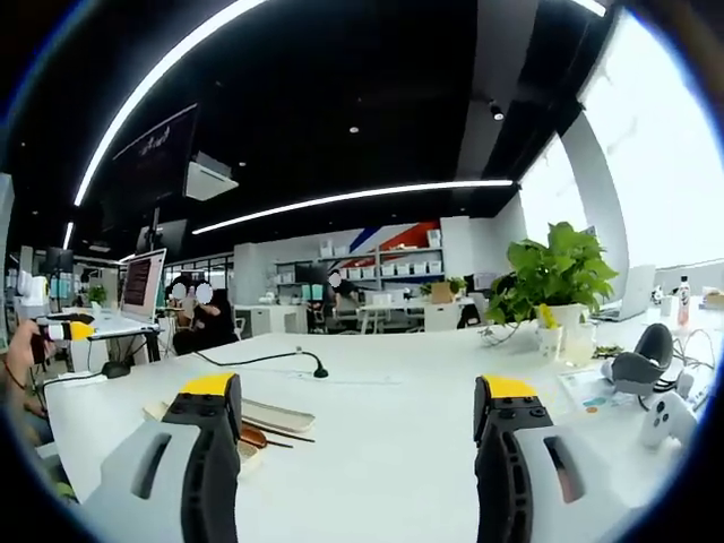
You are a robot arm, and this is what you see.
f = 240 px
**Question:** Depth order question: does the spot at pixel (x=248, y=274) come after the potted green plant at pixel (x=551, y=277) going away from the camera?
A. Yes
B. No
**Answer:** A.

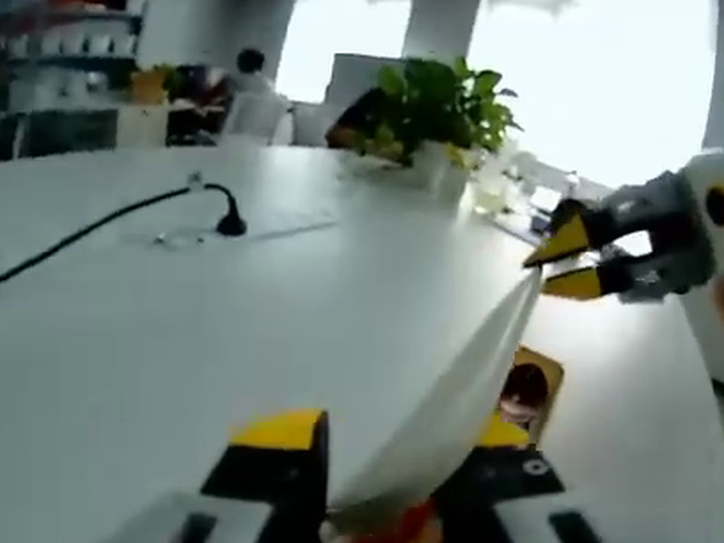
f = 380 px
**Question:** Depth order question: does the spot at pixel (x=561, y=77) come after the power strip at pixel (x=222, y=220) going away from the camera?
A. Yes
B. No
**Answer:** A.

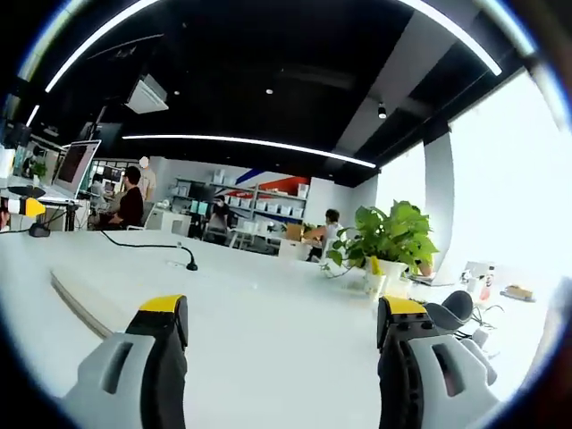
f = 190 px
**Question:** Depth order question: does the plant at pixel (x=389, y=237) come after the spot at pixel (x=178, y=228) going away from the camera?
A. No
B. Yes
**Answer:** A.

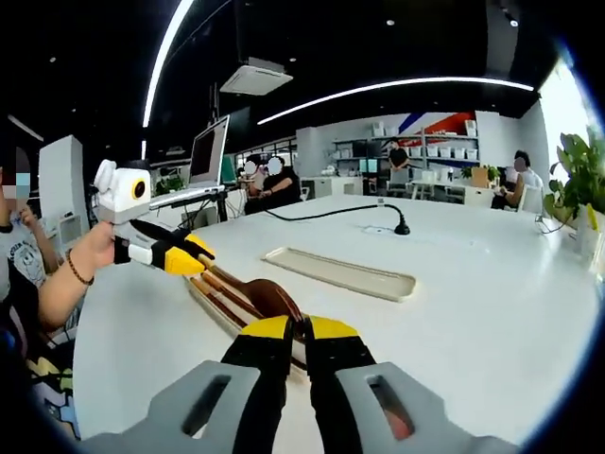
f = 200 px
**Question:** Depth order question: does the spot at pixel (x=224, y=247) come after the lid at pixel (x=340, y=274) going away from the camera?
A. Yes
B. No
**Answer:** A.

